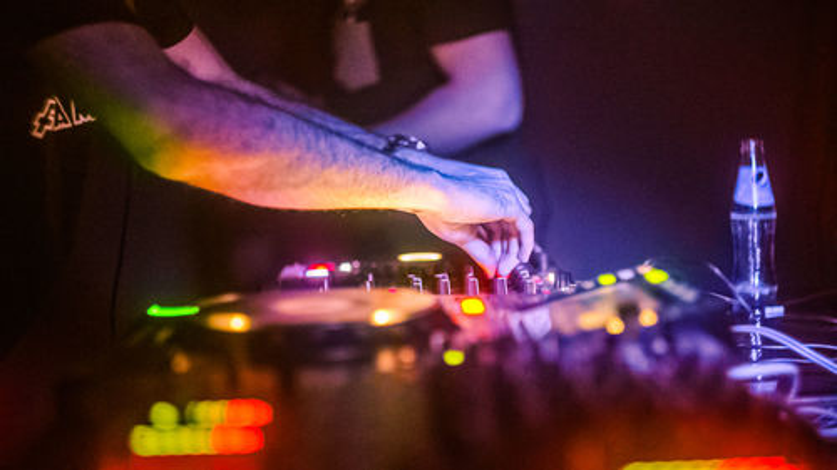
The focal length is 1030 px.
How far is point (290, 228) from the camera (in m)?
1.108
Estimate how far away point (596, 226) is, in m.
1.217
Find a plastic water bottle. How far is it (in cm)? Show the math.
Pixel: (754, 231)
Opposite edges: (750, 139), (757, 323)
Size in the image = √((757 − 750)² + (323 − 139)²) = 184 px
Physical size ≈ 22.0 cm
Depth = focal length × physical size / size in the image = 1030 × 22.0 / 184 = 123.2 cm
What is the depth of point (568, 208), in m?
1.213
